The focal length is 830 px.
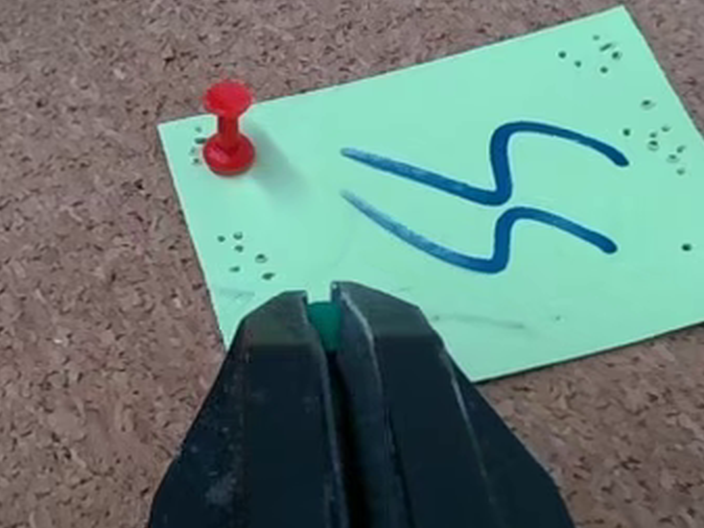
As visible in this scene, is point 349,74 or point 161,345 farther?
point 349,74

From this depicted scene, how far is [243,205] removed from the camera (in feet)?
0.394

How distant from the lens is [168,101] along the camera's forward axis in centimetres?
12.9

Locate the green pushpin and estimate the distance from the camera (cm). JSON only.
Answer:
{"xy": [320, 322], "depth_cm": 9.3}

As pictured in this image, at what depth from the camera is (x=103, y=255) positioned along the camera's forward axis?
0.115 m

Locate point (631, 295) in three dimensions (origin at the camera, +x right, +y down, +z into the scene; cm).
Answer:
(3.7, 0.4, 11.7)

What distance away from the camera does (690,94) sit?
0.135m

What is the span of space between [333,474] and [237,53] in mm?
88

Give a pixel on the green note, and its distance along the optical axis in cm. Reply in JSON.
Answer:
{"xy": [475, 211], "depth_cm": 12.2}

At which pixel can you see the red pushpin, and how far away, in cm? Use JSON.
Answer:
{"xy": [226, 124], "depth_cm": 11.6}

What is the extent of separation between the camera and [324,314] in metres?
0.094

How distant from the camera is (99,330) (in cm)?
11.0

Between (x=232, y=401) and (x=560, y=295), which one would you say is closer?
(x=232, y=401)

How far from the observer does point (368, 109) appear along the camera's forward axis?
13.0 cm

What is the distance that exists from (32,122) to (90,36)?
2.0 centimetres

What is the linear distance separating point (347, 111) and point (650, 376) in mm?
57

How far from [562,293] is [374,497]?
2.32 inches

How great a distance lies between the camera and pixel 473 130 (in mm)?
129

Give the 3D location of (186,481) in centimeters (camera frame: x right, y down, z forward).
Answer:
(-1.3, 1.8, 6.6)

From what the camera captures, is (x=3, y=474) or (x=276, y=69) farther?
(x=276, y=69)
